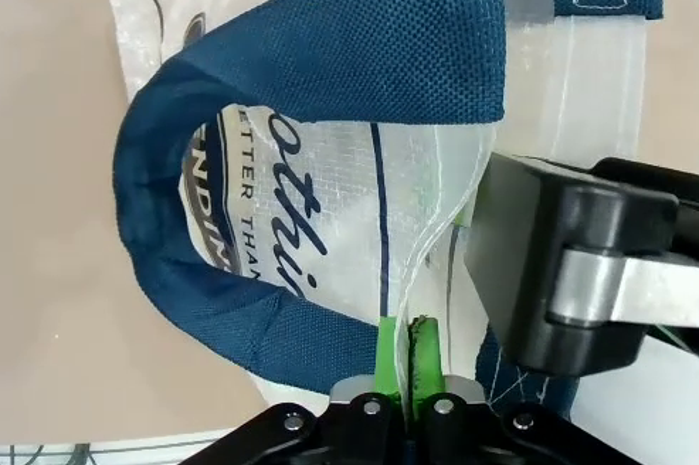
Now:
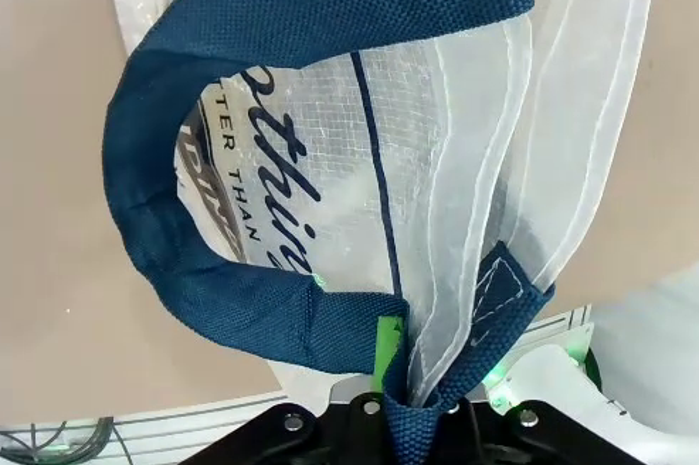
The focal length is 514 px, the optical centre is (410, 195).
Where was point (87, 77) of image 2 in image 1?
[83, 112]
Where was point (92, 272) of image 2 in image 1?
[79, 302]
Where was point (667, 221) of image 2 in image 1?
hidden
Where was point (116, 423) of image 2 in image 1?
[93, 451]
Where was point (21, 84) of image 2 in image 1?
[20, 114]
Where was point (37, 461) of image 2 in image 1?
out of view
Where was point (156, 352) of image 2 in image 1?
[138, 382]
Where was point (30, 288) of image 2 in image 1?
[18, 313]
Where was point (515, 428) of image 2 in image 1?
on the gripper
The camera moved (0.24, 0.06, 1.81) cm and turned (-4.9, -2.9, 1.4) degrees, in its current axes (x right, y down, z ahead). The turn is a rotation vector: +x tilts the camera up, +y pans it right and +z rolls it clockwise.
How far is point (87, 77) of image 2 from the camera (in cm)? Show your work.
Match in image 1: (83, 112)
Lens distortion: too large to triangulate
Depth by eye ≈ 27.7 cm
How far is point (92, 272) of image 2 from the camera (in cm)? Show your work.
Match in image 1: (79, 302)
Lens distortion: too large to triangulate
Depth by eye ≈ 31.3 cm
